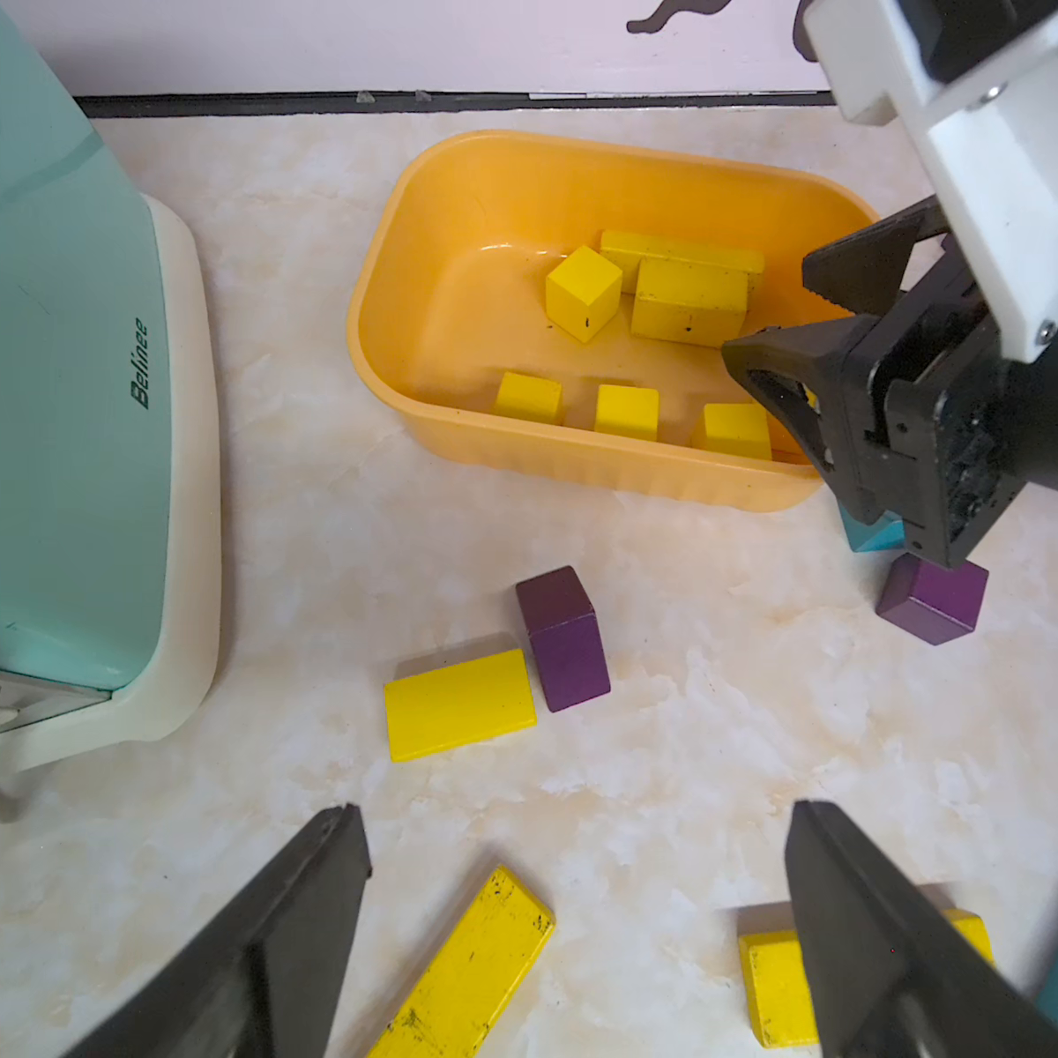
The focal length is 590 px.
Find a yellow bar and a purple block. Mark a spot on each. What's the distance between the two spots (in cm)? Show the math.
Yellow bar: at (462, 994), depth ≈ 21.0 cm
Purple block: at (562, 626), depth ≈ 24.6 cm
Offset across the image ≈ 12.1 cm
Depth offset = 24.6 - 21.0 = 3.6 cm
Distance = √(offset across the image² + depth offset²) = √(12.1² + 3.6²) = 12.6 cm
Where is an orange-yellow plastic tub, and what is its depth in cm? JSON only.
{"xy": [497, 200], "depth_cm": 32.9}
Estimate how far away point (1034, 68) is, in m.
0.12
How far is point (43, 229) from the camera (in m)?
0.22
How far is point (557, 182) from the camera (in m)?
0.32
